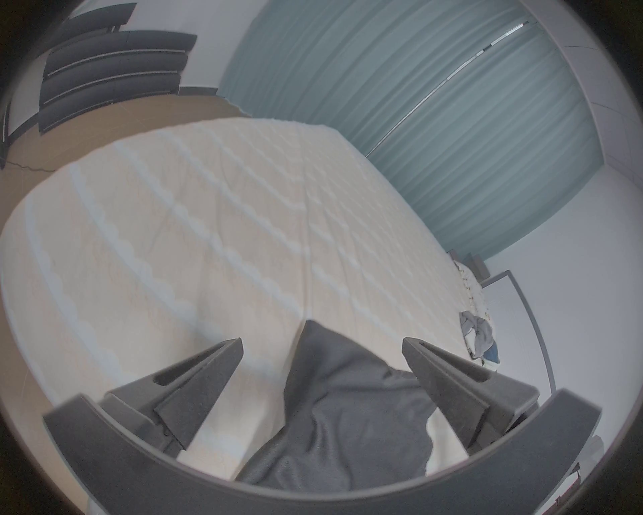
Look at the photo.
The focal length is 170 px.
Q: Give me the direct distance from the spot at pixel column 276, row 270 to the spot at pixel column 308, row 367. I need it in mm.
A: 114
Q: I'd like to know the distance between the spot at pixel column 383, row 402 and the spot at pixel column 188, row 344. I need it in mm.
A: 228
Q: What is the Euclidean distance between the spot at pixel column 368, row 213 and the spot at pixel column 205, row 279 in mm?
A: 456
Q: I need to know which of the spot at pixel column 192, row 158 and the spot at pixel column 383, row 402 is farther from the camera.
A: spot at pixel column 192, row 158
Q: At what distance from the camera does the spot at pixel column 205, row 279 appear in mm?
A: 149
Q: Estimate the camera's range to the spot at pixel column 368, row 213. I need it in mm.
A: 496
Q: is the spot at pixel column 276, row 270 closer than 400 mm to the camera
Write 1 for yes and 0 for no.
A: 1
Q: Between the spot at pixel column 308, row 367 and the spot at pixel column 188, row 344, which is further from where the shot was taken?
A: spot at pixel column 308, row 367
